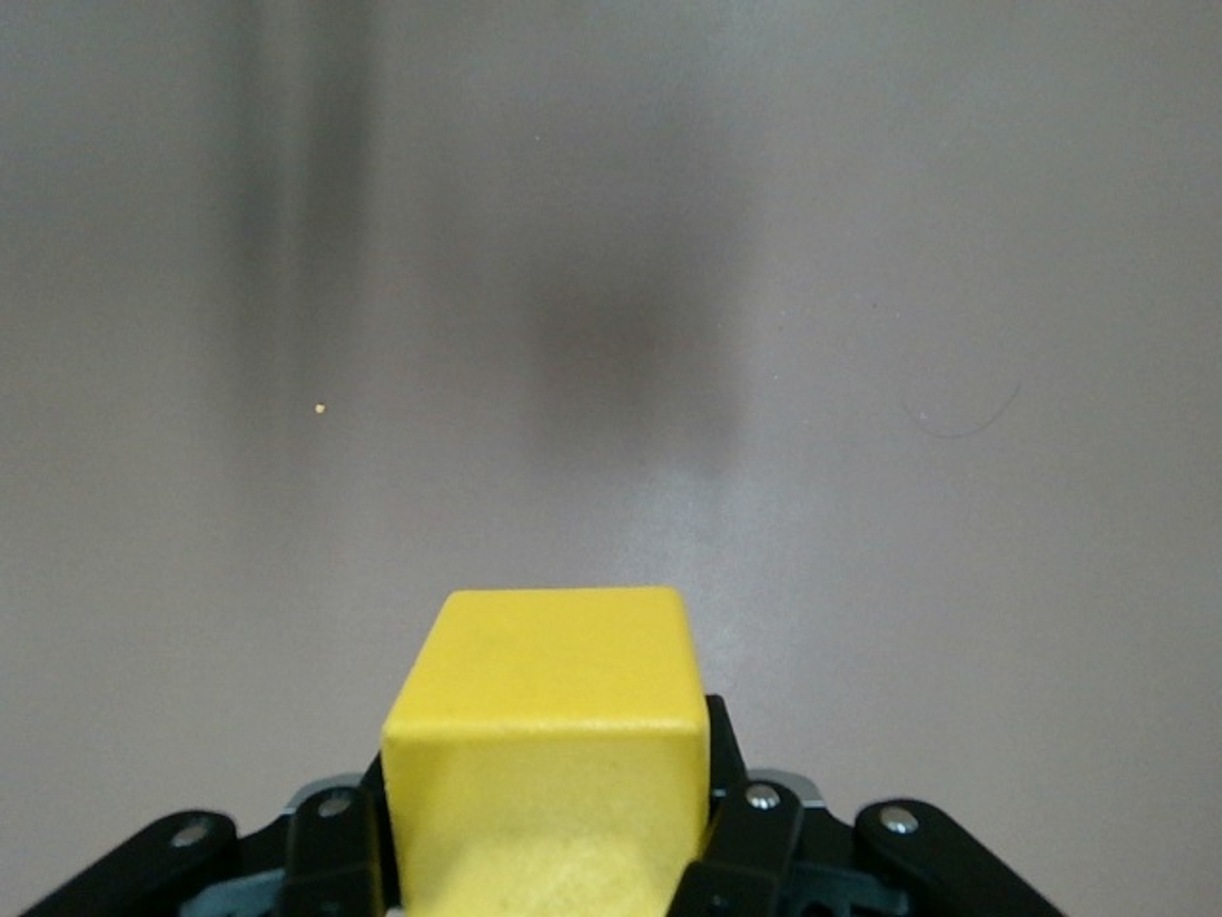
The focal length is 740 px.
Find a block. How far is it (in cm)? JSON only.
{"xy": [545, 734], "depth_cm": 10.7}
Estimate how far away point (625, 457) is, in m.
0.36
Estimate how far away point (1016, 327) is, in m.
0.35
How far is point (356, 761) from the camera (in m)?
0.38
